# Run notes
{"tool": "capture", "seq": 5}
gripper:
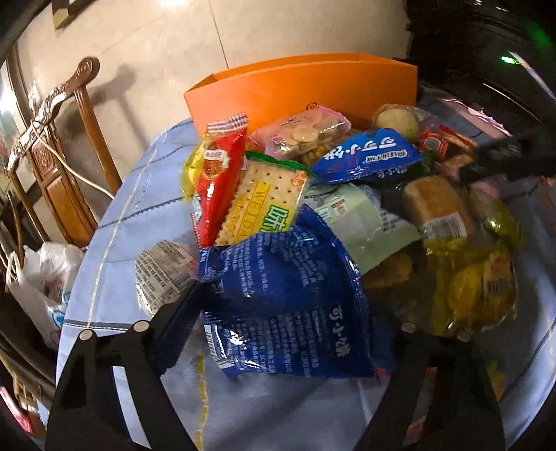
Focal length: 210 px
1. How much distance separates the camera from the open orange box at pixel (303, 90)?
22.5 cm.
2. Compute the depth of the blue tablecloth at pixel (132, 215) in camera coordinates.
25.7 cm.
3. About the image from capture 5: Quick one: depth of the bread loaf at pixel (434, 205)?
13.2 cm.
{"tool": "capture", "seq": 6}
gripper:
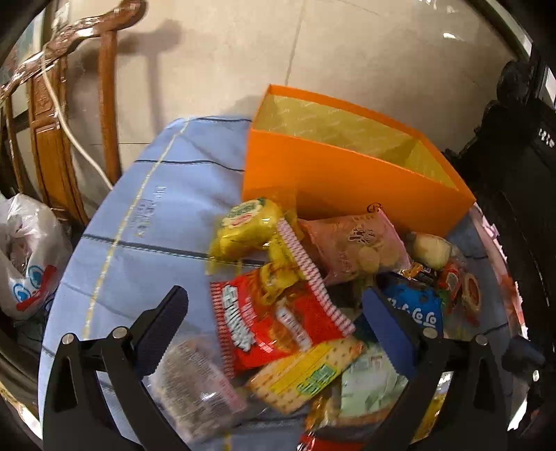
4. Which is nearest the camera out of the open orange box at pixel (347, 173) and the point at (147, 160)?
The open orange box at pixel (347, 173).
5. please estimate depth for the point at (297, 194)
23.4 cm.
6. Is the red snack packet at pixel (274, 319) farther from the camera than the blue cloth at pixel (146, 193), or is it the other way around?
The blue cloth.
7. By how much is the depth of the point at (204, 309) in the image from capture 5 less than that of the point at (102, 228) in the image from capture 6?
11.1 cm.
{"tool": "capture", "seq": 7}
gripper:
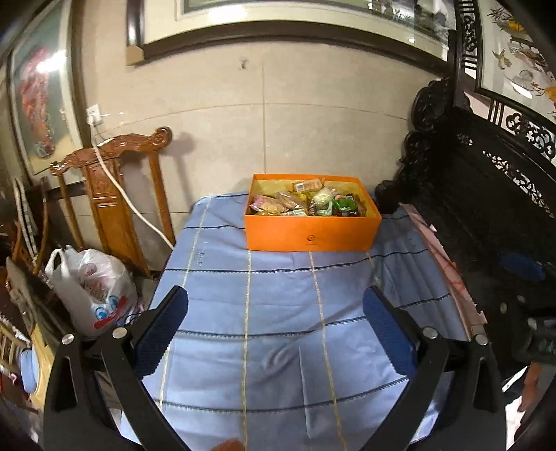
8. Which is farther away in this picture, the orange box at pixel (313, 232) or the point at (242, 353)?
The orange box at pixel (313, 232).
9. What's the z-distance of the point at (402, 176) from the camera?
58.6 cm.
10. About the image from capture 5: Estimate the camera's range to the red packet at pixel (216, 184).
14.4 cm.
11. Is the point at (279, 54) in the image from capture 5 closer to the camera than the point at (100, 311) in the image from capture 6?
No.
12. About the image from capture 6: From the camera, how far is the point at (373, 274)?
19.0 cm.
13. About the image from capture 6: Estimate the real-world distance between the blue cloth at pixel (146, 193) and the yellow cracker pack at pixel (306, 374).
28.8 cm.
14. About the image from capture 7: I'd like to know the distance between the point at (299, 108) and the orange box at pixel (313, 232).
36.7 cm.
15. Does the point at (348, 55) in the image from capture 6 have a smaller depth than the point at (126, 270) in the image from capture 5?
No.
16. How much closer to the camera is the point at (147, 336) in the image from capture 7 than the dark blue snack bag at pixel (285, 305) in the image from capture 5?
2.5 cm.
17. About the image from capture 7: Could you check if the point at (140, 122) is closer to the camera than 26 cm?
No.
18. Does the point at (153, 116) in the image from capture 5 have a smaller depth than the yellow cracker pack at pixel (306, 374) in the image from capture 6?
No.
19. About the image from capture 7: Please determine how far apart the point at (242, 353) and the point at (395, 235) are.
53.9 cm.
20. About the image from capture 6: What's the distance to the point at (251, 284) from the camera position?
15.9 cm.
